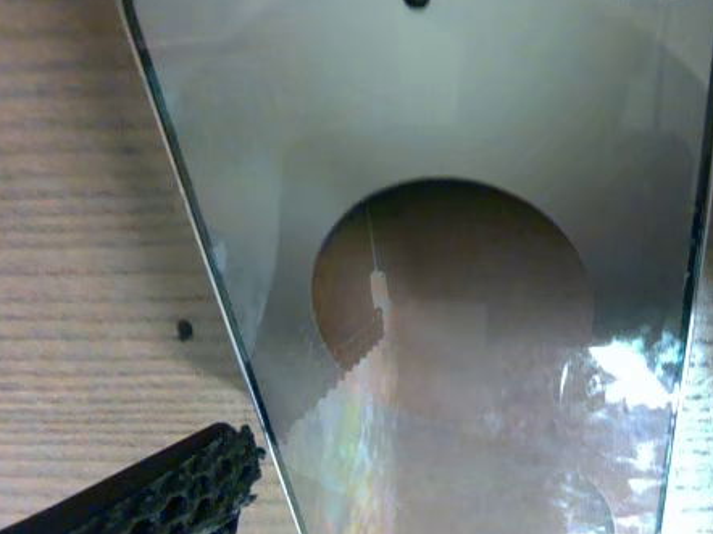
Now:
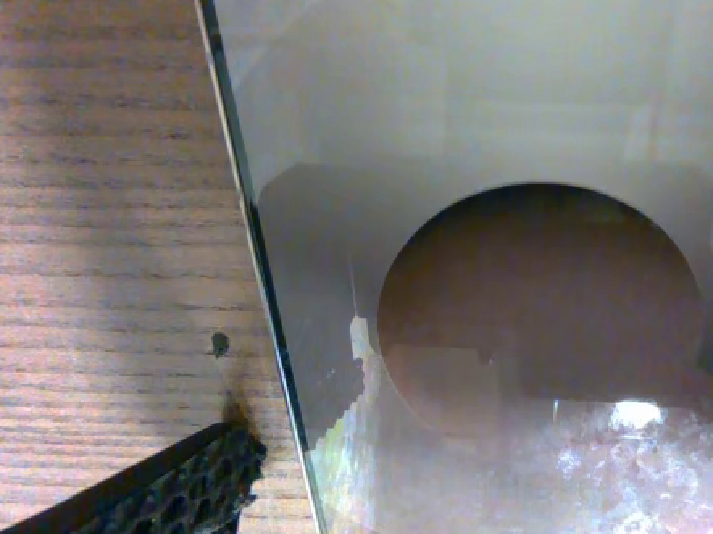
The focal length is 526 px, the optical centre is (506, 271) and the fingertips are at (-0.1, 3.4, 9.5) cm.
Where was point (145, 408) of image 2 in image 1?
[127, 389]
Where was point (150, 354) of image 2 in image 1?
[126, 341]
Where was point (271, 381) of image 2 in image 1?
[235, 363]
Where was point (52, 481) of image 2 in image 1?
[52, 456]
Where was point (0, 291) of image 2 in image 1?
out of view
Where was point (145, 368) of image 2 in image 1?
[123, 354]
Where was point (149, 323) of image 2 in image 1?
[122, 314]
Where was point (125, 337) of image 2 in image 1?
[102, 327]
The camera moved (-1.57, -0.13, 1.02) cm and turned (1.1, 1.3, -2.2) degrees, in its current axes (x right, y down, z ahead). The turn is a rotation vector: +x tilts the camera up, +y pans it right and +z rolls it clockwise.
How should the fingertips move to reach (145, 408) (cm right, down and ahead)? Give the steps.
Match in image 1: (127, 389)
Lens distortion: small
Without the rotation = (127, 389) rotated by (-1.1, -1.3, 2.2) degrees = (102, 387)
Parallax in x = 102 - 145 = -43 px
Pixels from centre = 102 - 506 = -404 px
Depth = (focal length · move right - pixels from centre · move ahead) / parallax = (526 · (-1.57) - (-404) · 1.02) / (-43) = (-825.82 - (-412.08)) / (-43) = -413.74 / (-43) = 9.6 cm
Right of the camera = (x - centre x) · depth / focal length = (145 - 506) · 9.6 / 526 = -6.6 cm
Down from the camera = (y - centre y) · depth / focal length = (408 - 271) · 9.6 / 526 = 2.5 cm
Offset = (right, down, depth) - fingertips = (-6.6, 2.5, 9.6) - (-0.1, 3.4, 9.5) = (-6.5, -0.9, 0.1) cm
Between the fingers? no
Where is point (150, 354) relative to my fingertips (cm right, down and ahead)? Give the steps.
Match in image 1: (126, 341)
Lens distortion: small
Without the rotation = (126, 341) rotated by (-1.1, -1.3, 2.2) degrees = (104, 337)
Parallax in x = 104 - 150 = -46 px
Pixels from centre = 104 - 506 = -402 px
Depth = (focal length · move right - pixels from centre · move ahead) / parallax = (526 · (-1.57) - (-402) · 1.02) / (-46) = (-825.82 - (-410.04)) / (-46) = -415.78 / (-46) = 9.0 cm
Right of the camera = (x - centre x) · depth / focal length = (150 - 506) · 9.0 / 526 = -6.1 cm
Down from the camera = (y - centre y) · depth / focal length = (354 - 271) · 9.0 / 526 = 1.4 cm
Offset = (right, down, depth) - fingertips = (-6.1, 1.4, 9.0) - (-0.1, 3.4, 9.5) = (-6.0, -2.0, -0.5) cm
Between the fingers? no
